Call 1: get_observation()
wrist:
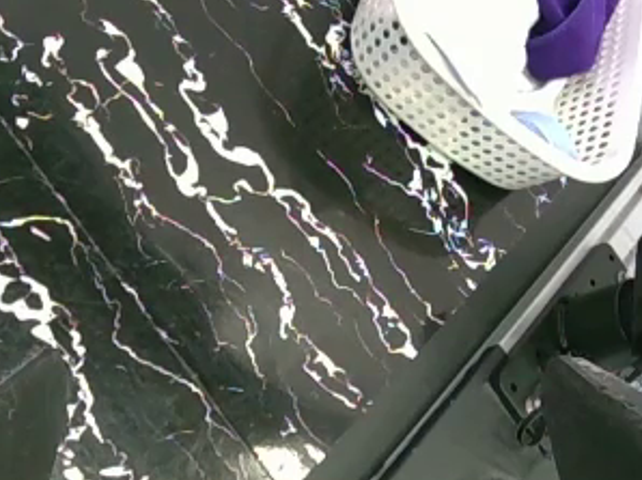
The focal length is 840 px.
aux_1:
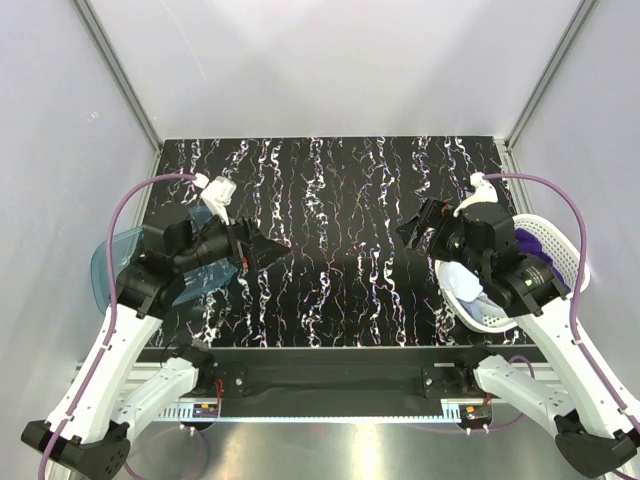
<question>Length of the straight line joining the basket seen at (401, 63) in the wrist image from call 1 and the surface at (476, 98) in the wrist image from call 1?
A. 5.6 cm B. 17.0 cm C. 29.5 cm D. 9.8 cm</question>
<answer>A.</answer>
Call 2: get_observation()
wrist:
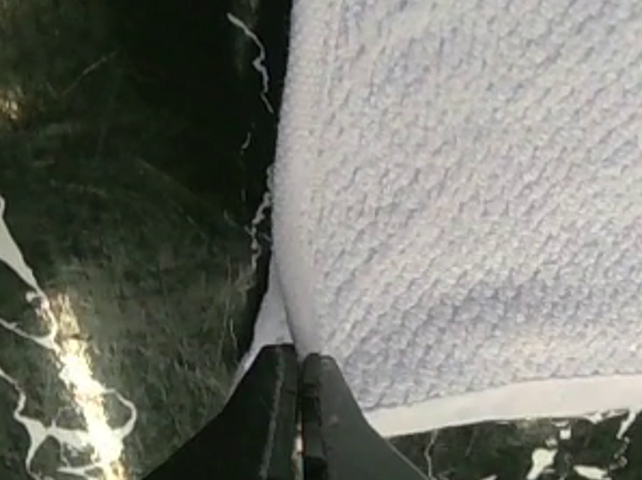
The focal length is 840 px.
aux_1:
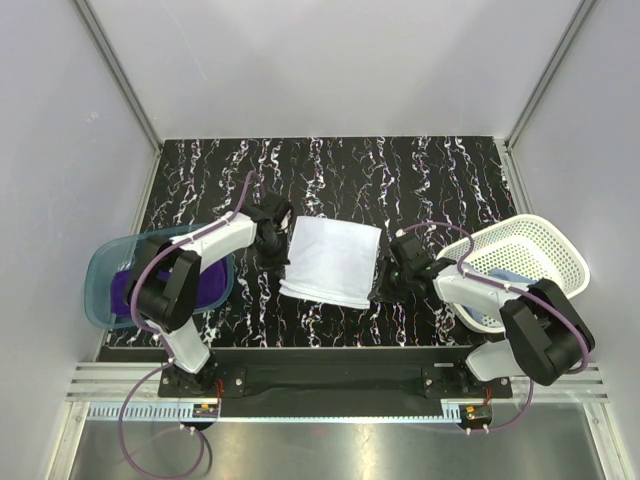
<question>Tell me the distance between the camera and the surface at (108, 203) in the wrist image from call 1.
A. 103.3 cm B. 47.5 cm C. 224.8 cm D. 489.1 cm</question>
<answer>B.</answer>
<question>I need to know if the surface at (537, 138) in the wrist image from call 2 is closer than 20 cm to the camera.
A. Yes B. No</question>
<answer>A.</answer>
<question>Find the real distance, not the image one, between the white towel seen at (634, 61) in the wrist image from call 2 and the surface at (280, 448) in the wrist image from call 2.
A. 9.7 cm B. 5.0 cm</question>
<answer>A.</answer>
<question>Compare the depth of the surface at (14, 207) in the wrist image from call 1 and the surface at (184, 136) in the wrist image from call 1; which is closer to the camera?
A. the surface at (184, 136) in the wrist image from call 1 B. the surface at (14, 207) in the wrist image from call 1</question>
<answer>B.</answer>
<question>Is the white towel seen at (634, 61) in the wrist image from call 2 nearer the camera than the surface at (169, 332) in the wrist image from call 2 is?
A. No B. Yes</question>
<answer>B.</answer>
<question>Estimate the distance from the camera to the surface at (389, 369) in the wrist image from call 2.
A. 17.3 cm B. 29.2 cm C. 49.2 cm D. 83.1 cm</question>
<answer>A.</answer>
